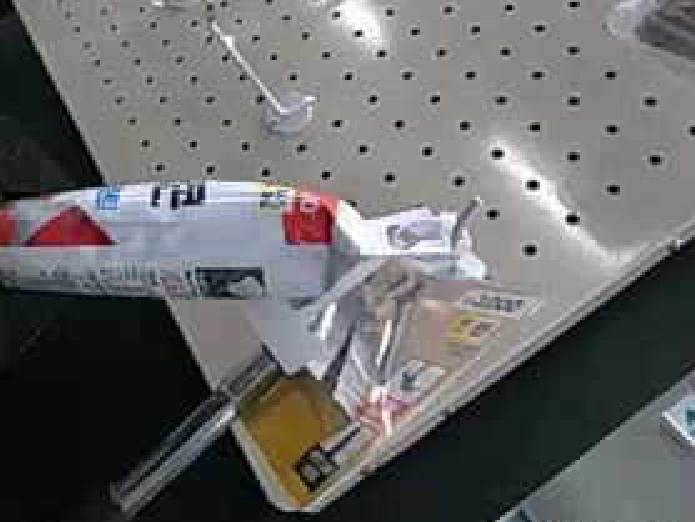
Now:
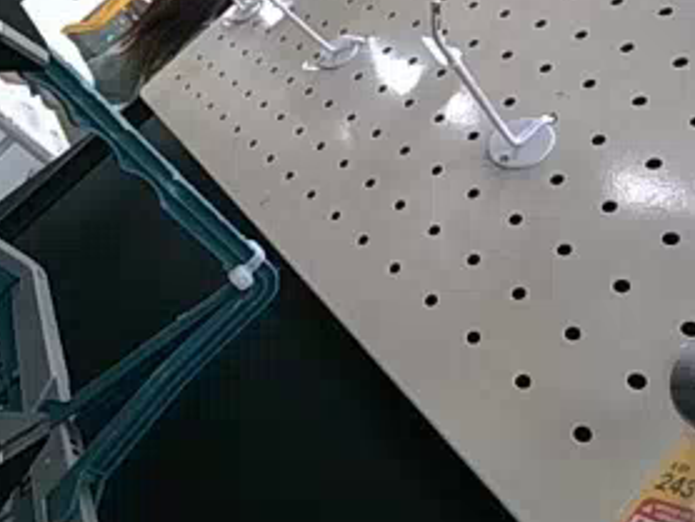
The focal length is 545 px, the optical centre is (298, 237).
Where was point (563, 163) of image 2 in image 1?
[310, 136]
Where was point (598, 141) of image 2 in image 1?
[337, 124]
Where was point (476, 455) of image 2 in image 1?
[191, 331]
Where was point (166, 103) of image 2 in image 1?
[28, 1]
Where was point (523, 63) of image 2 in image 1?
[313, 47]
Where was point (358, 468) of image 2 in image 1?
[119, 334]
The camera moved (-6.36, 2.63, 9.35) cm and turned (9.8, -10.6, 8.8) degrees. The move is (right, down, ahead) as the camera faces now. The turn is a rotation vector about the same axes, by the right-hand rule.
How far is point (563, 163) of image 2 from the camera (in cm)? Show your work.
Match in image 1: (310, 136)
Lens distortion: small
With the camera's turn undone = (310, 136) rotated by (-9.8, 10.6, -8.8) degrees = (403, 221)
Disparity in x = 403 - 563 = -160 px
Pixels from centre = 403 - 298 = 105 px
Depth = (focal length * move right - pixels from centre * move ahead) / disparity = (545 * (-6.36) - 105 * 9.35) / (-160) = (-3466.2 - 981.75) / (-160) = -4447.95 / (-160) = 27.8 cm
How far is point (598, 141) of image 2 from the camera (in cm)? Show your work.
Match in image 1: (337, 124)
Lens distortion: small
With the camera's turn undone = (337, 124) rotated by (-9.8, 10.6, -8.8) degrees = (428, 204)
Disparity in x = 428 - 598 = -170 px
Pixels from centre = 428 - 298 = 130 px
Depth = (focal length * move right - pixels from centre * move ahead) / disparity = (545 * (-6.36) - 130 * 9.35) / (-170) = (-3466.2 - 1215.5) / (-170) = -4681.7 / (-170) = 27.5 cm
